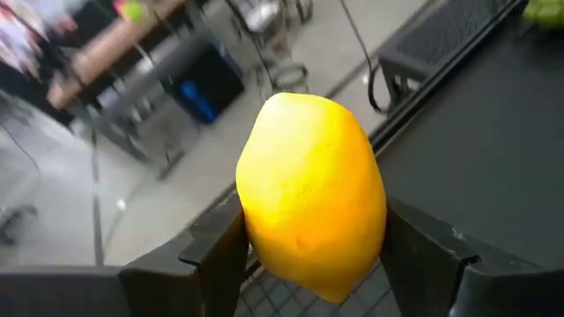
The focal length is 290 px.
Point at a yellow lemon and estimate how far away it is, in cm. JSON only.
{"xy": [310, 187], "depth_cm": 8.0}
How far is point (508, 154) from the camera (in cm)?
32.5
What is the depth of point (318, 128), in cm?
8.5
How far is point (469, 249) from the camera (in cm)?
6.3
